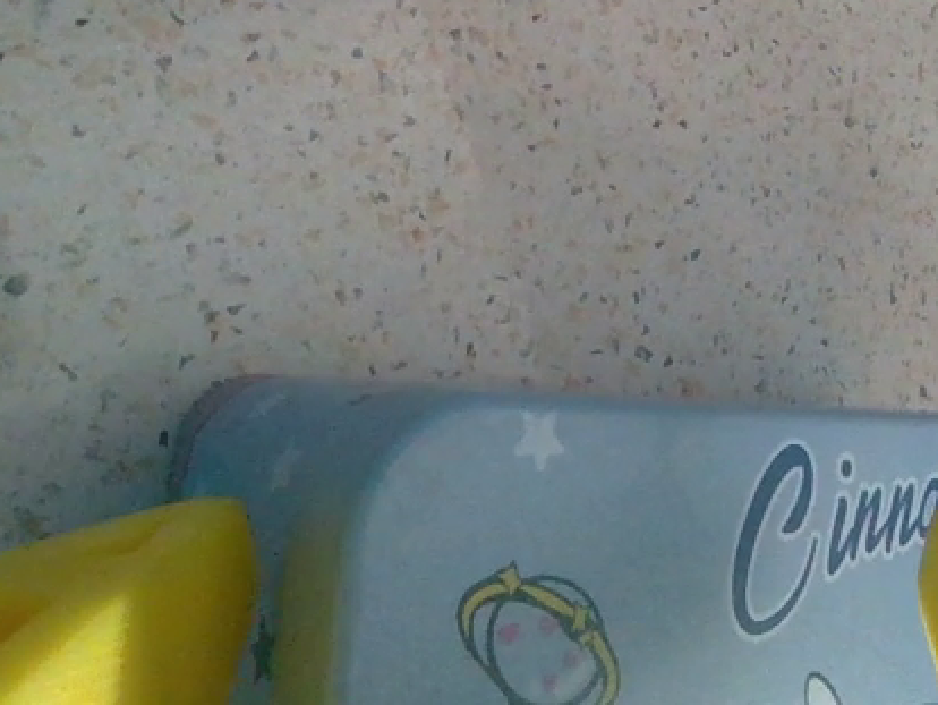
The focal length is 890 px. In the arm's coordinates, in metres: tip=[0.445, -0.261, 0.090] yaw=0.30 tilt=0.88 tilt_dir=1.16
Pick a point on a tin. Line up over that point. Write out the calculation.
Tin: at (710, 499)
Where the gripper would land: (585, 547)
Offset right in the picture ≈ 0.018 m
Offset up in the picture ≈ 0.004 m
Picture right, in the arm's axes = (cos(yaw), sin(yaw)) = (cos(0.30), sin(0.30)) = (0.955, 0.296)
Picture up, in the arm's axes = (-sin(yaw), cos(yaw)) = (-0.296, 0.955)
Move = offset right × picture right + offset up × picture up = 0.018 × (0.955, 0.296) + 0.004 × (-0.296, 0.955) = (0.016, 0.009) m
New position = tip + move = (0.445, -0.261) + (0.016, 0.009) = (0.461, -0.252) m
Length of the move = √(0.016² + 0.009²) = 0.018 m
Already lined up (within 0.02 m)? 0.018 < 0.02, so yes
